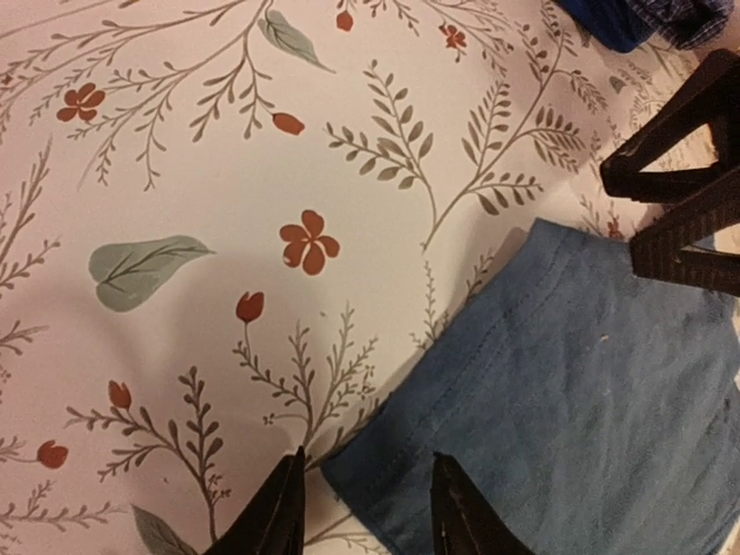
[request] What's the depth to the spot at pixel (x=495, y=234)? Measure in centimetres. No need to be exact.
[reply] 13 centimetres.
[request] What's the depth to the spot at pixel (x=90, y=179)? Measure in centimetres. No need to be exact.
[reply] 9 centimetres.
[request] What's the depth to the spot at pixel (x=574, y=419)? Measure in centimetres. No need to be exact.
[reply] 12 centimetres.
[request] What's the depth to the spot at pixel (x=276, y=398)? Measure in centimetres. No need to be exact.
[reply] 10 centimetres.
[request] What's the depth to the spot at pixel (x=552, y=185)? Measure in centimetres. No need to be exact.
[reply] 15 centimetres.
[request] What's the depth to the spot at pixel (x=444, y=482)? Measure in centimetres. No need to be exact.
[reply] 8 centimetres.
